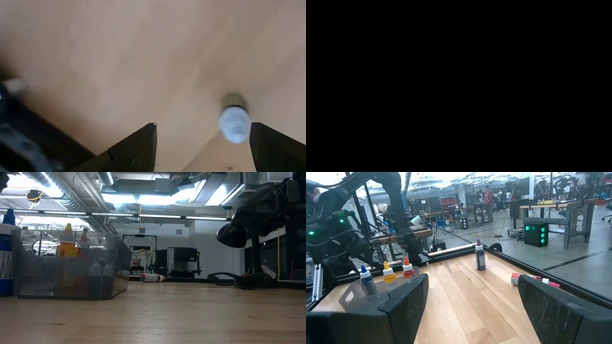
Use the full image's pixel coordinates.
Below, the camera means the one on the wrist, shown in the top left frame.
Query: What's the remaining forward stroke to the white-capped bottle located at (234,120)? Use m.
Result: approx. 0.024 m
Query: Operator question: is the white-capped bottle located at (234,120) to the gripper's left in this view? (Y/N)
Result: N
